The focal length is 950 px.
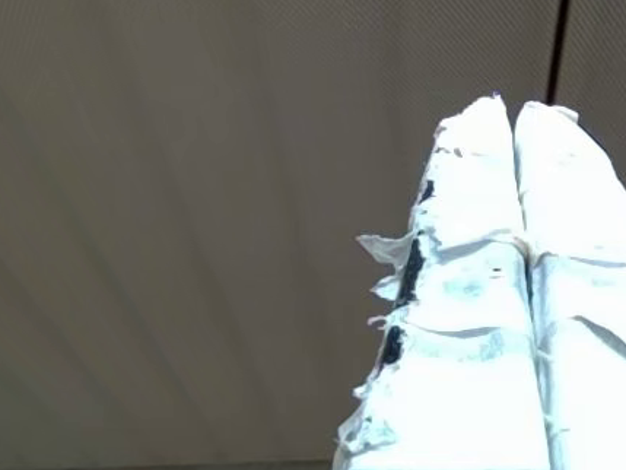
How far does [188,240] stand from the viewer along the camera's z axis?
40.8 cm

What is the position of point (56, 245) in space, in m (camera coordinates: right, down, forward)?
(-0.106, 0.004, 0.416)

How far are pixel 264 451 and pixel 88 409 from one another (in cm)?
12.8

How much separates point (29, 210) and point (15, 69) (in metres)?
0.09

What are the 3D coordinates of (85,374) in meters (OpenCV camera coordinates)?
(-0.122, 0.076, 0.543)

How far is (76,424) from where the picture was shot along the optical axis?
61.5cm

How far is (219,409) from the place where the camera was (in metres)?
0.59

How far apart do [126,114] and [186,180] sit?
43mm

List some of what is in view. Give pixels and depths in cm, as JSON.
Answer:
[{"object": "ribbed doors", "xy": [80, 24], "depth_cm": 29.4}]

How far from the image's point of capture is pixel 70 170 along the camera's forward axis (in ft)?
1.19

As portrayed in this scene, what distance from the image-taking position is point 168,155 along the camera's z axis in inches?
13.91

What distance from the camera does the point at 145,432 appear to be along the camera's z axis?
631 millimetres

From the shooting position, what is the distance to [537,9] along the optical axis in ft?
0.91

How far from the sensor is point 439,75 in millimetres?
306
